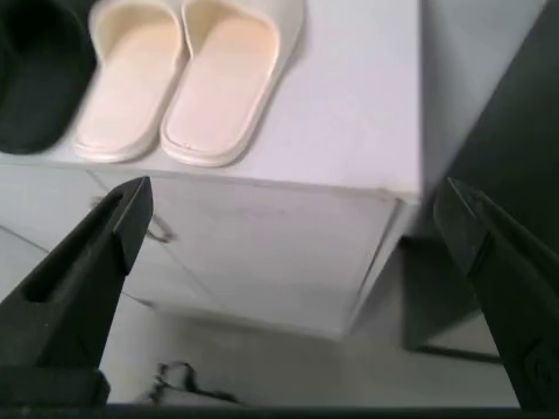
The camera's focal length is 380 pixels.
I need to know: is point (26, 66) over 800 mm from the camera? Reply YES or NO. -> NO
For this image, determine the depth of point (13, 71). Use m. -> 0.443 m from the camera.
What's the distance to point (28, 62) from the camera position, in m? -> That's 0.447 m.
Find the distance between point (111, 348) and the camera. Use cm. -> Maybe 101.3 cm.
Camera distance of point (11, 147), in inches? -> Estimated at 15.6 in.
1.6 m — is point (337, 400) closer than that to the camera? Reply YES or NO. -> YES
